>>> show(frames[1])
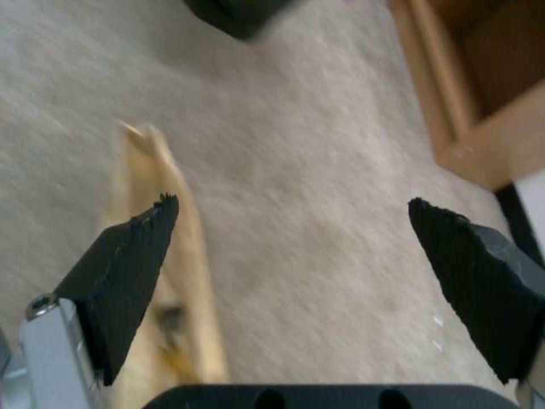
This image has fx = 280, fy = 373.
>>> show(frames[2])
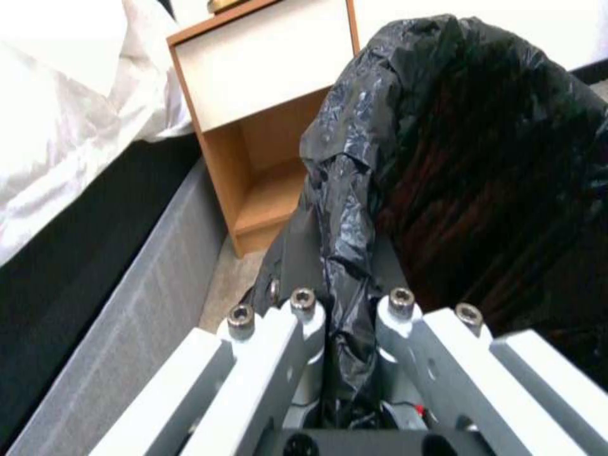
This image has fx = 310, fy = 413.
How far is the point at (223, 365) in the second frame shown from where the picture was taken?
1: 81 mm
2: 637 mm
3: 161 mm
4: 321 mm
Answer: 1
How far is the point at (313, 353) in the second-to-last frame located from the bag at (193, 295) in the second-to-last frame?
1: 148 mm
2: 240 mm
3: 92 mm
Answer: 1
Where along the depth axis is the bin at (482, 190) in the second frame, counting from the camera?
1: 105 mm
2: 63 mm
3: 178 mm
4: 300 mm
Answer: 3
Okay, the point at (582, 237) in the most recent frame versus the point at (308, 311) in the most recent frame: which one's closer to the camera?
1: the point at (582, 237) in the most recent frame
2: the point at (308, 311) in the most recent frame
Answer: 2
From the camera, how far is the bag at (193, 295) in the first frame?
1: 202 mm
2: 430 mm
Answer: 1
